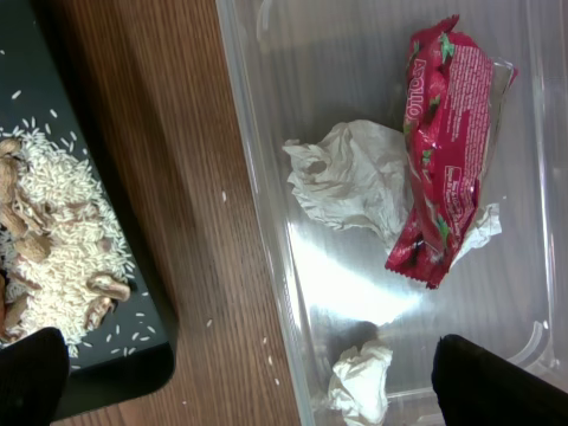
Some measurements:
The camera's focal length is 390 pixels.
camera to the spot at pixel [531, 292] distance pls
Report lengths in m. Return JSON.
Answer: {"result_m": 0.271}
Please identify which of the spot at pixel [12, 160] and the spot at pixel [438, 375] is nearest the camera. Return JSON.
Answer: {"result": "spot at pixel [438, 375]"}
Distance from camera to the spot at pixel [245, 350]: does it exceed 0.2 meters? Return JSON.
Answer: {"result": true}
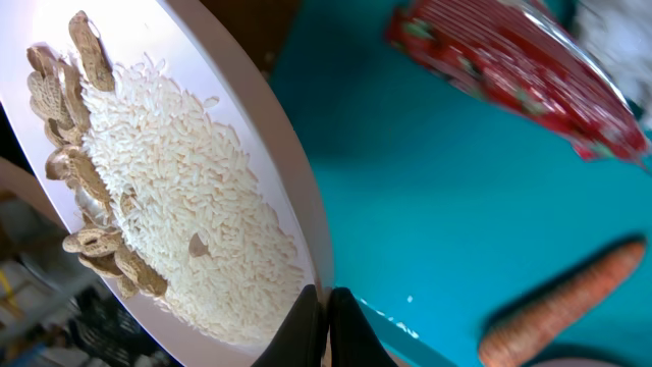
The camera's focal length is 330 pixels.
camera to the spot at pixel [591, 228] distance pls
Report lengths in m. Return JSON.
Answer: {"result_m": 0.193}
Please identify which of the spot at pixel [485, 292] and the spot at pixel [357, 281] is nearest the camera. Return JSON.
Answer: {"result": "spot at pixel [485, 292]"}
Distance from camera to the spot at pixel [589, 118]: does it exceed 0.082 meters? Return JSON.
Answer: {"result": true}
